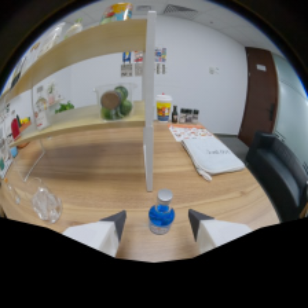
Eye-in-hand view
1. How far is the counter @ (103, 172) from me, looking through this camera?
I'd estimate 11.9 in.
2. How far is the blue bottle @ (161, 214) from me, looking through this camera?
I'd estimate 6.0 in.
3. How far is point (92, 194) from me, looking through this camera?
I'd estimate 9.4 in.
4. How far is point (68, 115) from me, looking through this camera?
I'd estimate 9.5 in.
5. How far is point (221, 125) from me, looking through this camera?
I'd estimate 88.2 in.
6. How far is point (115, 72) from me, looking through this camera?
I'd estimate 58.8 in.
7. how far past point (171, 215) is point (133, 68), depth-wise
It's 52.9 in deeper.
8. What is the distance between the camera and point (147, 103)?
Point (147, 103) sits about 6.0 in away.
